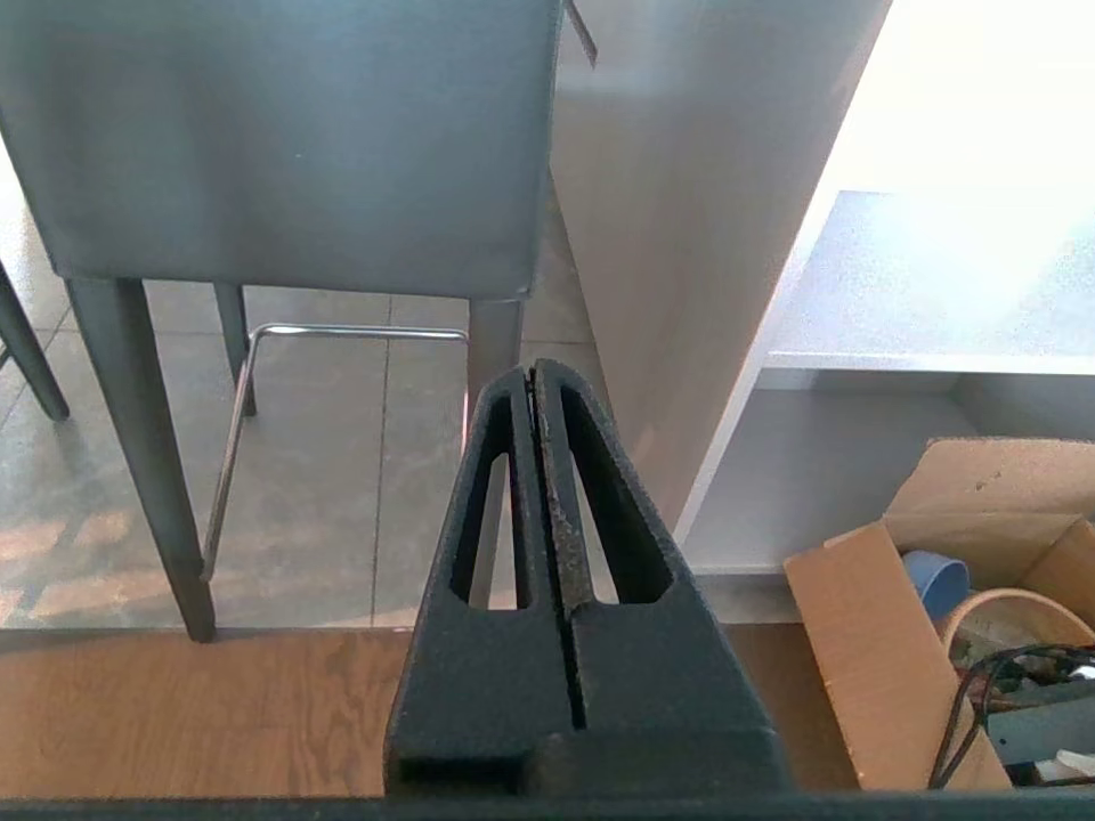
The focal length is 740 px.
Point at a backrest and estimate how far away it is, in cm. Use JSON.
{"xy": [261, 140], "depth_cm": 49.0}
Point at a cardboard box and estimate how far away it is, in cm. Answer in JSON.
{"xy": [997, 500], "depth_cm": 82.0}
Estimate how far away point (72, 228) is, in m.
0.54
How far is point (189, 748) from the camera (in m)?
0.83
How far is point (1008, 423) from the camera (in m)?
1.05
